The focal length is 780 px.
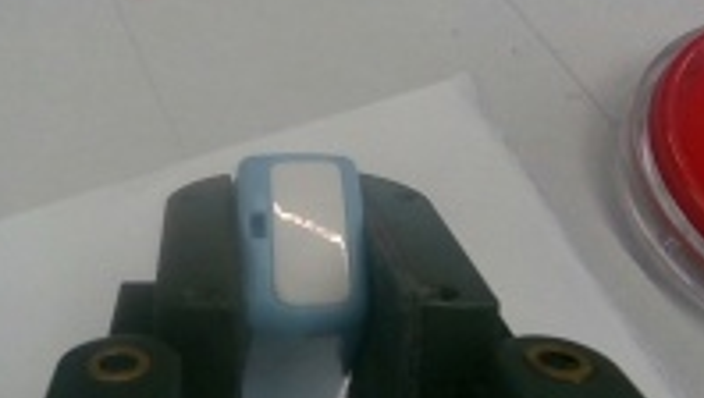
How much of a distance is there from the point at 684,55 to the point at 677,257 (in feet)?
0.146

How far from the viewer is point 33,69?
174mm

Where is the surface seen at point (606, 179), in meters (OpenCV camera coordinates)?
(0.053, -0.004, 0.176)

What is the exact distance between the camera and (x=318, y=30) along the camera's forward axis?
19.0cm

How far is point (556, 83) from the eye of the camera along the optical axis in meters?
0.189

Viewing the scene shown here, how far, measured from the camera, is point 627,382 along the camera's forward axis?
0.073 metres

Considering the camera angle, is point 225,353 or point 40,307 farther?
point 40,307

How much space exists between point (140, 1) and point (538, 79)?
0.098 m

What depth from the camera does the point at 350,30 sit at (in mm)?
192

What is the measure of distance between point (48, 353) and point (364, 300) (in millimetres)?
79

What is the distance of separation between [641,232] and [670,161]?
0.016 m

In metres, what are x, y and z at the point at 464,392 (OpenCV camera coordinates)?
(0.011, 0.019, 0.078)

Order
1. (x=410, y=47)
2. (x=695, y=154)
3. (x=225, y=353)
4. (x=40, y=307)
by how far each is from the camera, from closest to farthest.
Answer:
(x=225, y=353) < (x=40, y=307) < (x=695, y=154) < (x=410, y=47)

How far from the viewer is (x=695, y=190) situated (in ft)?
0.522

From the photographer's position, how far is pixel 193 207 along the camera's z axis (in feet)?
0.306

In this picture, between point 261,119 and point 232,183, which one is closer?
point 232,183

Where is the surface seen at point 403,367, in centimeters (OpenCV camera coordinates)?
(0.5, 1.7, 7.8)

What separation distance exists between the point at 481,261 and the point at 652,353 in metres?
0.035

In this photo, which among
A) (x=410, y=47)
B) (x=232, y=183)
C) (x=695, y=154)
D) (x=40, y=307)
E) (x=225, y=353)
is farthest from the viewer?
(x=410, y=47)

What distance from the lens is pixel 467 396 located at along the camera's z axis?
0.078 m

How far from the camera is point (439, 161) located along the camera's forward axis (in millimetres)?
173

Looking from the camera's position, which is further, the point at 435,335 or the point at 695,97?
the point at 695,97
